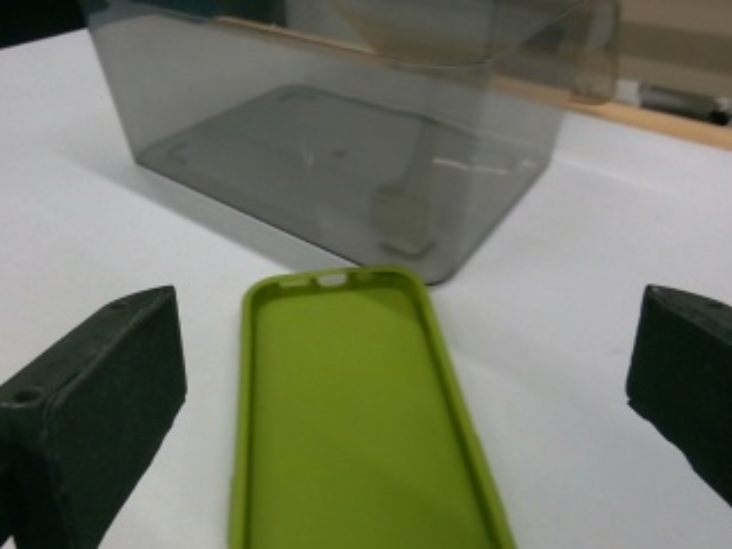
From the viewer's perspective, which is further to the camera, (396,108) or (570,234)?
(570,234)

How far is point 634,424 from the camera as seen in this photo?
17.2cm

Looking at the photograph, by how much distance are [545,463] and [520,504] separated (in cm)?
1.8

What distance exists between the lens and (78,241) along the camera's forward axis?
0.249 metres

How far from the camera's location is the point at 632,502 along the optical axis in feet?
0.499

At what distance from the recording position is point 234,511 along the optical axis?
14.0cm

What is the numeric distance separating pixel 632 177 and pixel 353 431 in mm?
240

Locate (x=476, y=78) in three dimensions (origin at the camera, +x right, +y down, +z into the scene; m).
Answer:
(0.036, -0.064, 0.163)

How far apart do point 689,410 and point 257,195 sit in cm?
21.2

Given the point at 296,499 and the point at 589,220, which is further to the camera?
the point at 589,220

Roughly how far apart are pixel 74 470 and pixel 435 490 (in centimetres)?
11.6

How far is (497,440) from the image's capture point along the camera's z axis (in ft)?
0.549

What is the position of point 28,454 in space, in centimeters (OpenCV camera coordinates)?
(-4.0, 2.1, 5.8)

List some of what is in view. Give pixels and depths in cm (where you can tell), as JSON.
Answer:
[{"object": "green phone case", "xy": [360, 412], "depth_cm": 17.3}, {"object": "clear smoky plastic box", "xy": [348, 126]}]

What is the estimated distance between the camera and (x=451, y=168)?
7.32 inches

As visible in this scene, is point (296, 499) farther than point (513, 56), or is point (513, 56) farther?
point (513, 56)

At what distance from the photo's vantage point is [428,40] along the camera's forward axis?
0.336 metres

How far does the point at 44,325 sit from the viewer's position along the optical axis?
0.671ft
